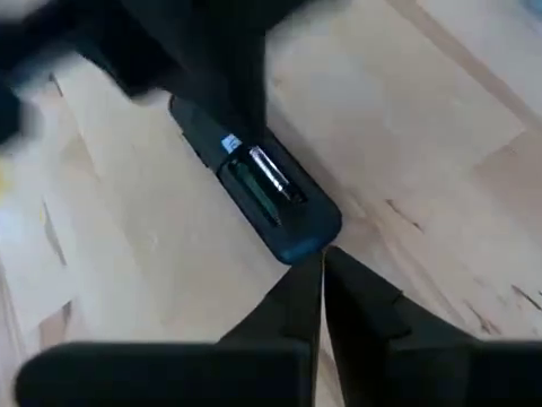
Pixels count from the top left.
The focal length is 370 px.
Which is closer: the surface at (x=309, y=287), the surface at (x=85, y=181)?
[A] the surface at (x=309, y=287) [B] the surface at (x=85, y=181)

A

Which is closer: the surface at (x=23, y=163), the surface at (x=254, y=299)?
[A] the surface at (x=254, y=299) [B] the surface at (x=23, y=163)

A

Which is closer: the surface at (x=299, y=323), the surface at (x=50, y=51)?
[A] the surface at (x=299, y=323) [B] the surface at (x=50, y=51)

A

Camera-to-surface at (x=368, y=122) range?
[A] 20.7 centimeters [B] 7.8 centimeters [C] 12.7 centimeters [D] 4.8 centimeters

A

